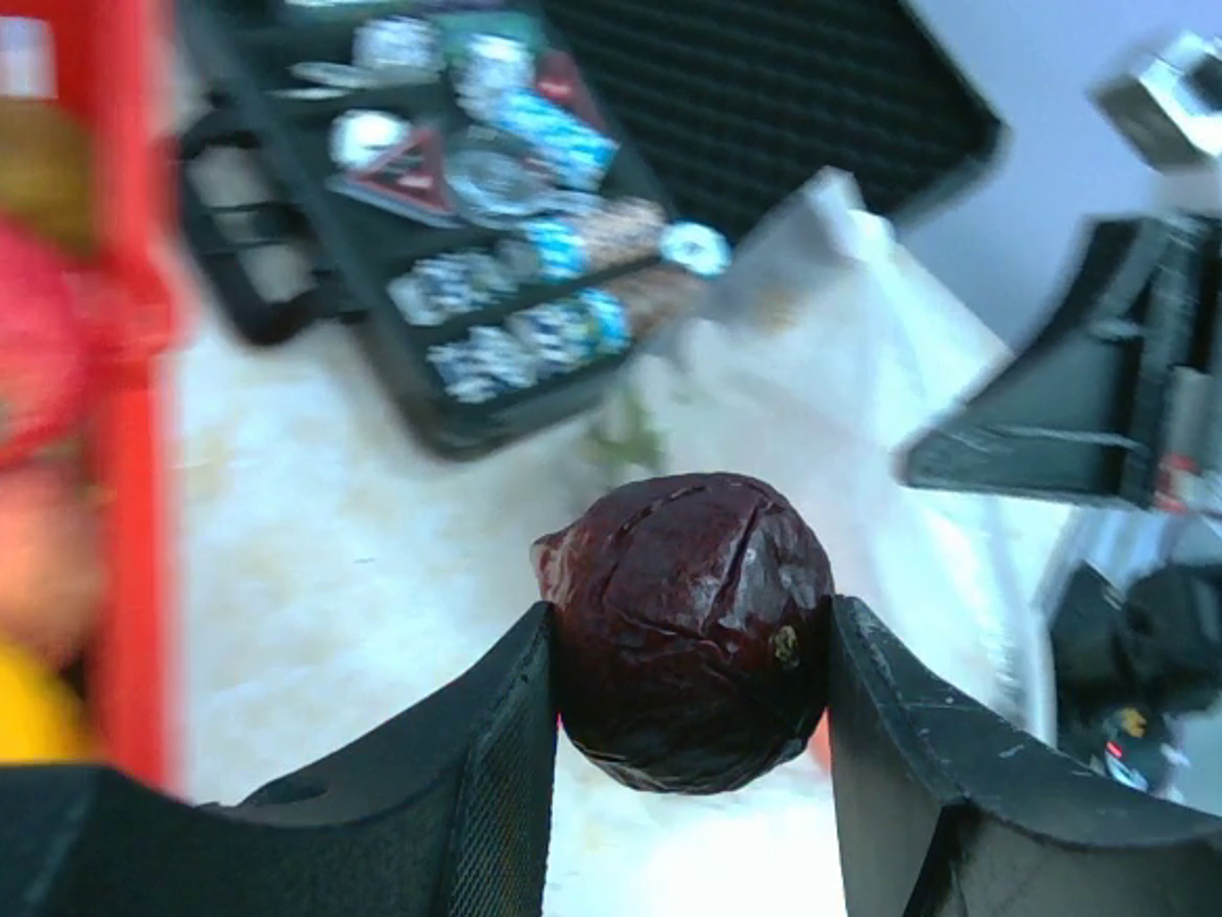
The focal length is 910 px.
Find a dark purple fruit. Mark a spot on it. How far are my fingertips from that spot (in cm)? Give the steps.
Where the fingertips would meet: at (701, 620), depth ~ 14.9 cm
Dark purple fruit: at (683, 576), depth ~ 12.6 cm
Ahead = object depth - fingertip depth = 12.6 - 14.9 = -2.3 cm
Right of the fingertips ~ -0.3 cm
Down from the fingertips ~ -0.9 cm
Distance = sqrt(ahead**2 + right**2 + down**2) = sqrt((-2.3)**2 + (-0.3)**2 + (-0.9)**2) = 2.5 cm
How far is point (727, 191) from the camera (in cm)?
61.6
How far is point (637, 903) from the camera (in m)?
0.47
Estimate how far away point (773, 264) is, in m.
0.36
